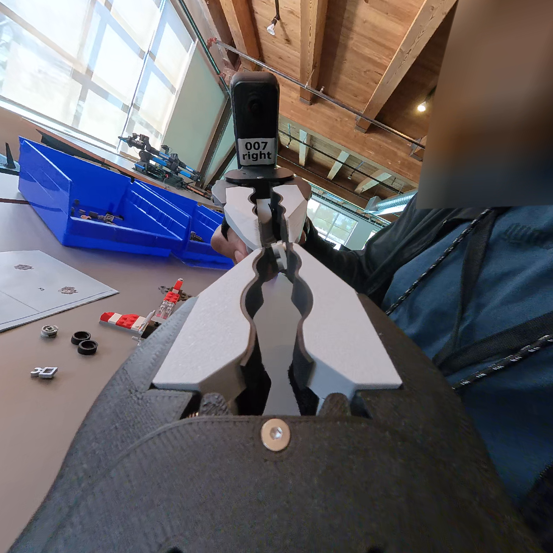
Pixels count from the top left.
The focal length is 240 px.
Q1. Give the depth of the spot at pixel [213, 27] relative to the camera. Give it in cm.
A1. 368.4 centimeters

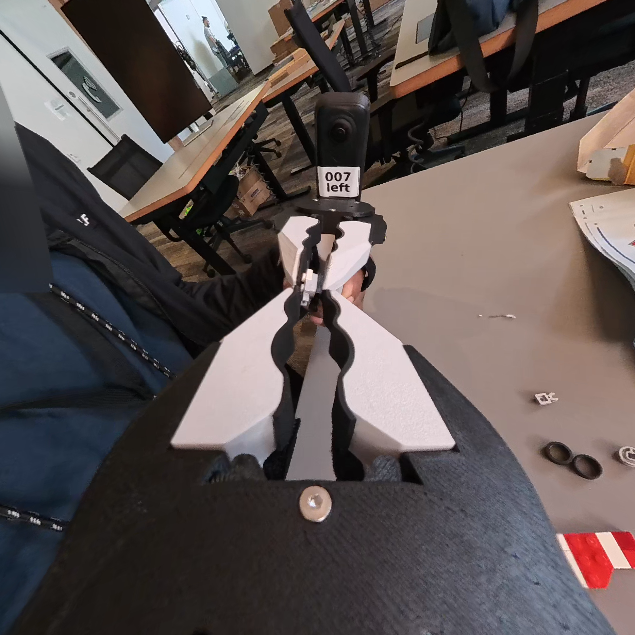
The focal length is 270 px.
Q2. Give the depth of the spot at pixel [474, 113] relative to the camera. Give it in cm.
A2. 181.7 centimeters

